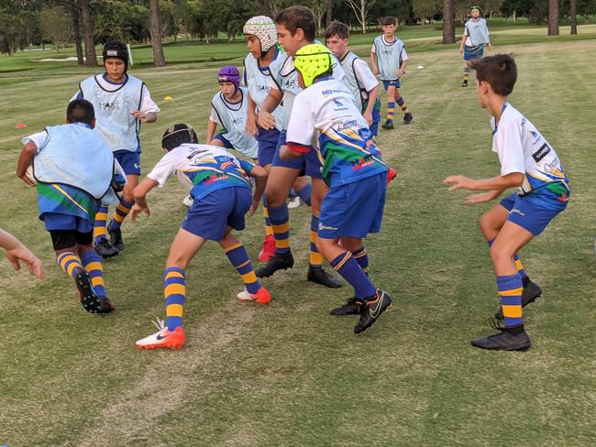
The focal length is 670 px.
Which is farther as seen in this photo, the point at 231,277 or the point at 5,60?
the point at 5,60

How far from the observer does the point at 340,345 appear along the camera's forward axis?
14.9 ft

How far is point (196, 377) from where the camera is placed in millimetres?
4176

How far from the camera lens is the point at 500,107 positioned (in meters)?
4.25

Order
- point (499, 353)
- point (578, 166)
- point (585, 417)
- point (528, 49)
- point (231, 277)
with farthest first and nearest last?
point (528, 49)
point (578, 166)
point (231, 277)
point (499, 353)
point (585, 417)

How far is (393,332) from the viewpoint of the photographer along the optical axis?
15.5 ft

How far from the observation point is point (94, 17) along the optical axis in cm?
7488

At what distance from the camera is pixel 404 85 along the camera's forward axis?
65.2 ft

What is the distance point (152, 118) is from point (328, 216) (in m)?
3.08

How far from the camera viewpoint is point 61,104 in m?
18.7

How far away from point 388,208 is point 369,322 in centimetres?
339

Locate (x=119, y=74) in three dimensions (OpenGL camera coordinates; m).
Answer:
(-1.83, 1.53, -6.81)

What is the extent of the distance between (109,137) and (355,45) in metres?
42.8

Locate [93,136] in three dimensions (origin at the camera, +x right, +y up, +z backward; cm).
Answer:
(-165, 70, -534)

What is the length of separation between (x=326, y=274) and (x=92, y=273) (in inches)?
77.5

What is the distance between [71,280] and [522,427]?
4205mm

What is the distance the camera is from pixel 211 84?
2270cm

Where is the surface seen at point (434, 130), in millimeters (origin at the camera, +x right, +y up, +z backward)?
(2570, 1757, -12555)

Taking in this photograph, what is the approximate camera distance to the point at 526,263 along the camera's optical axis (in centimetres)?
588

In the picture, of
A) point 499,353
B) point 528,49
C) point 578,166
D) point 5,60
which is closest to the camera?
point 499,353

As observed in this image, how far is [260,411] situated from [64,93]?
65.7 feet

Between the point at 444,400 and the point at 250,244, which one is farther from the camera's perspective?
the point at 250,244

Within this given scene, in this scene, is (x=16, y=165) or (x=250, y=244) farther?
(x=16, y=165)
